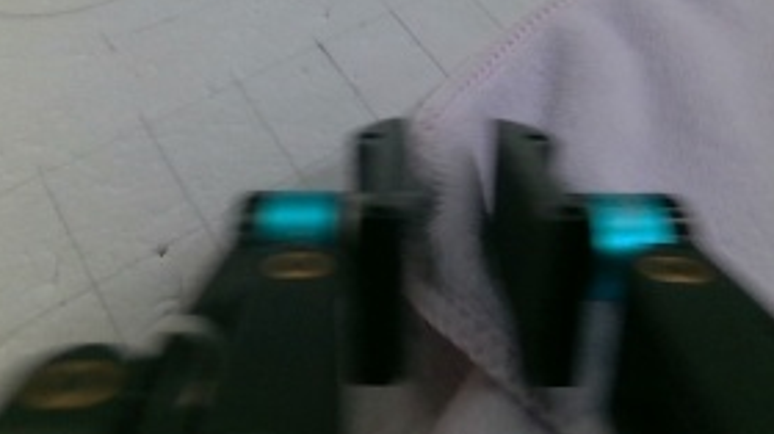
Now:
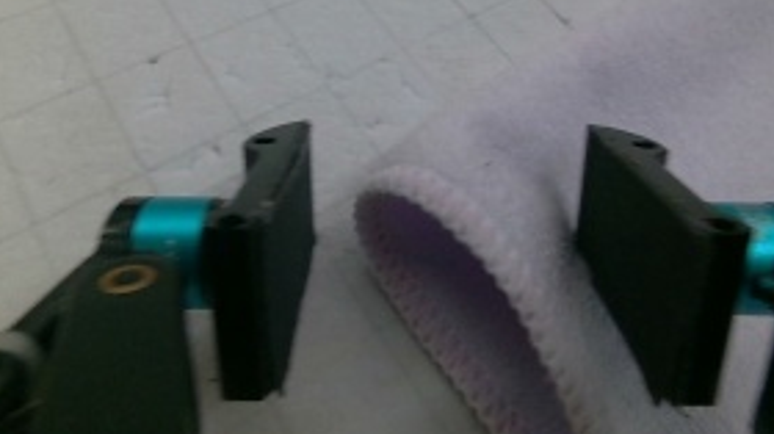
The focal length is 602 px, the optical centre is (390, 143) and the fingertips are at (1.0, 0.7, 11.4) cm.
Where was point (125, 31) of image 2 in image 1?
[127, 212]
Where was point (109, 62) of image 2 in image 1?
[109, 256]
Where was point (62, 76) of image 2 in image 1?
[53, 280]
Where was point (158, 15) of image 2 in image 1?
[166, 186]
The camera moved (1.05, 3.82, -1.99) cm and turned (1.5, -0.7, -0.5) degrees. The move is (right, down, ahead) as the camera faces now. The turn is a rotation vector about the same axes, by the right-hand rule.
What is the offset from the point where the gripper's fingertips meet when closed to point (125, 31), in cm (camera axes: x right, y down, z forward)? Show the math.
In image 1: (127, 212)
Lens distortion: small
With the camera's turn undone = (127, 212) rotated by (-1.5, 0.7, 0.5) degrees = (134, 225)
Parallax in y = 225 - 31 = 194 px
Pixels from centre = 225 - 143 = 82 px
Depth = (focal length * move down - pixels from centre * move ahead) / parallax = (602 * 3.82 - 82 * (-1.99)) / 194 = (2299.64 - (-163.18)) / 194 = 2462.82 / 194 = 12.7 cm
Right of the camera = (x - centre x) * depth / focal length = (125 - 390) * 12.7 / 602 = -5.6 cm
Down from the camera = (y - centre y) * depth / focal length = (31 - 143) * 12.7 / 602 = -2.4 cm
From the fingertips = (right, down, depth) - fingertips = (-5.6, -2.4, 12.7) - (1.0, 0.7, 11.4) = (-6.6, -3.1, 1.3) cm
Between the fingers? no
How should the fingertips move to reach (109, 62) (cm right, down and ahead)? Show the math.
In image 1: (109, 256)
Lens distortion: small
With the camera's turn undone = (109, 256) rotated by (-1.5, 0.7, 0.5) degrees = (115, 269)
Parallax in y = 269 - 62 = 207 px
Pixels from centre = 269 - 143 = 126 px
Depth = (focal length * move down - pixels from centre * move ahead) / parallax = (602 * 3.82 - 126 * (-1.99)) / 207 = (2299.64 - (-250.74)) / 207 = 2550.38 / 207 = 12.3 cm
Right of the camera = (x - centre x) * depth / focal length = (109 - 390) * 12.3 / 602 = -5.7 cm
Down from the camera = (y - centre y) * depth / focal length = (62 - 143) * 12.3 / 602 = -1.7 cm
From the fingertips = (right, down, depth) - fingertips = (-5.7, -1.7, 12.3) - (1.0, 0.7, 11.4) = (-6.7, -2.4, 0.9) cm
Between the fingers? no
